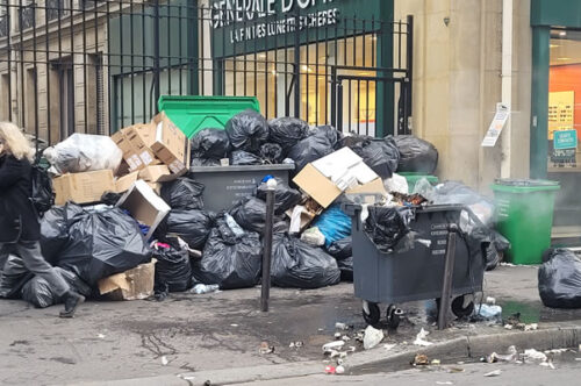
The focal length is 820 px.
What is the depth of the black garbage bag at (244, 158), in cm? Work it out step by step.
Edges: (229, 159), (262, 159)
Physical span ≈ 37.8 cm
Span in pixels = 262 − 229 = 33 px
Distance from the camera = focal length × physical span ÷ span in pixels = 820 × 37.8 ÷ 33 = 939.3 cm
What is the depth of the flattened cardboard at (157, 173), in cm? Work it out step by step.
Edges: (138, 176), (176, 175)
Physical span ≈ 40.3 cm
Span in pixels = √((176 − 138)² + (176 − 175)²) = 38 px
Distance from the camera = focal length × physical span ÷ span in pixels = 820 × 40.3 ÷ 38 = 869.6 cm
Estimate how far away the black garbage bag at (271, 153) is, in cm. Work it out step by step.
Edges: (259, 153), (282, 153)
Physical span ≈ 27.5 cm
Span in pixels = 282 − 259 = 23 px
Distance from the camera = focal length × physical span ÷ span in pixels = 820 × 27.5 ÷ 23 = 980.4 cm
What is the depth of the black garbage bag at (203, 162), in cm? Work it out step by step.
Edges: (190, 162), (220, 162)
Physical span ≈ 33.9 cm
Span in pixels = 220 − 190 = 30 px
Distance from the camera = focal length × physical span ÷ span in pixels = 820 × 33.9 ÷ 30 = 926.6 cm
